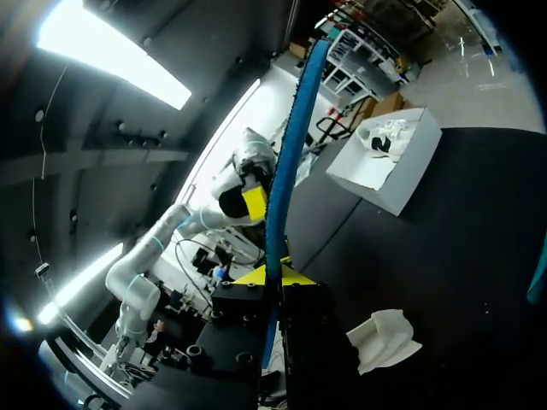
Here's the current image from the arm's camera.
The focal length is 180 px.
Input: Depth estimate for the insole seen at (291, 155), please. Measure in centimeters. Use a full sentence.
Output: The distance from the camera to the insole seen at (291, 155) is 7.4 cm.
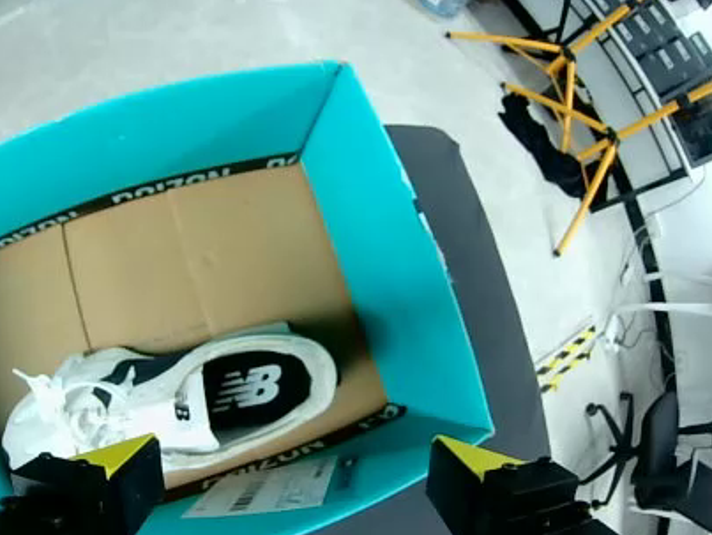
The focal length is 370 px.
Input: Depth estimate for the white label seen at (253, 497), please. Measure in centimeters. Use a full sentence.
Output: The distance from the camera to the white label seen at (253, 497) is 22.0 cm.
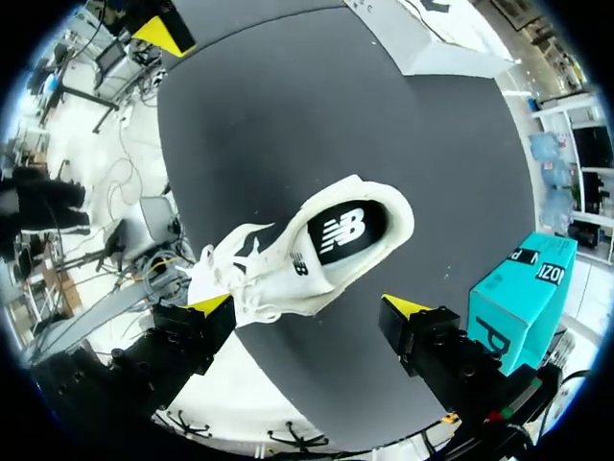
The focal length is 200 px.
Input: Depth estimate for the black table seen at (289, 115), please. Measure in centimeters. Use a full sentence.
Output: The distance from the camera to the black table seen at (289, 115) is 24.0 cm.
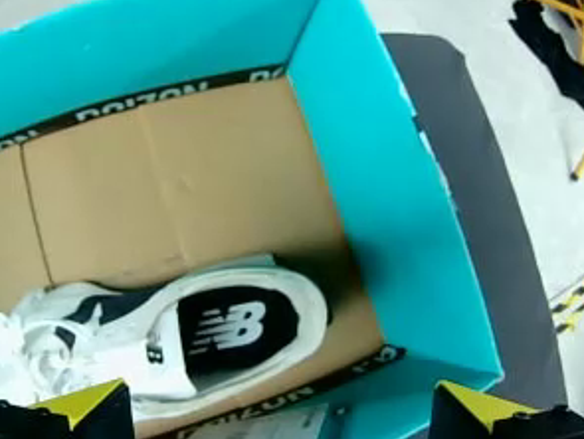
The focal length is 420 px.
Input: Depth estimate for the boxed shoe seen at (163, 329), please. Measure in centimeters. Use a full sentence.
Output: The distance from the camera to the boxed shoe seen at (163, 329) is 22.3 cm.
